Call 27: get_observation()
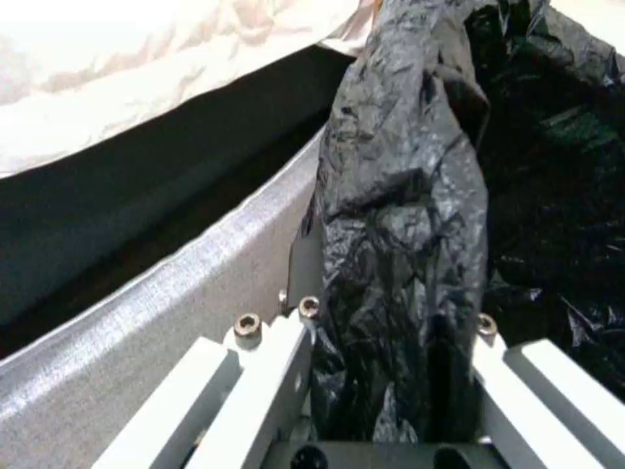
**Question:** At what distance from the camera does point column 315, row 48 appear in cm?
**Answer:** 49.6

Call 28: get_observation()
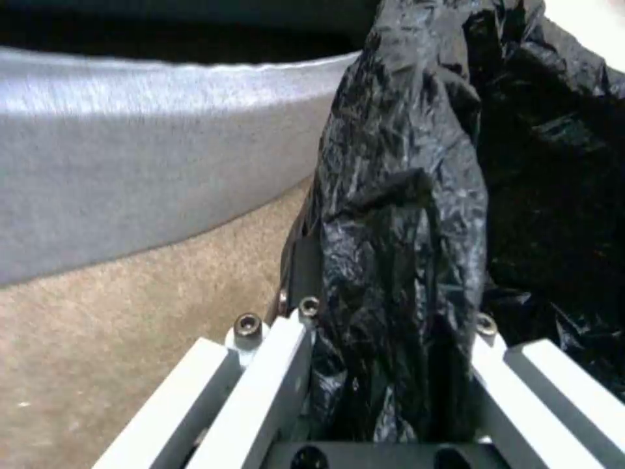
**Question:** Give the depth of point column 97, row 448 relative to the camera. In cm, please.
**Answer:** 29.9

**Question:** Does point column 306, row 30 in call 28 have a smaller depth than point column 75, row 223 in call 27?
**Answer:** no

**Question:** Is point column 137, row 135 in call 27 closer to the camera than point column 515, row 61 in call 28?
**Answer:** no

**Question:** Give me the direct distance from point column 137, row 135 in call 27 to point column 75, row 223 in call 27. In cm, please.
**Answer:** 8.7

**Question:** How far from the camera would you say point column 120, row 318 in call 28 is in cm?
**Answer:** 36.0

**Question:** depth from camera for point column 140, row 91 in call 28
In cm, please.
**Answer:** 28.3

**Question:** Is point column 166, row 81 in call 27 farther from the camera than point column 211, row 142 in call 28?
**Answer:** no

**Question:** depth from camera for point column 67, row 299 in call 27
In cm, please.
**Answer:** 31.9

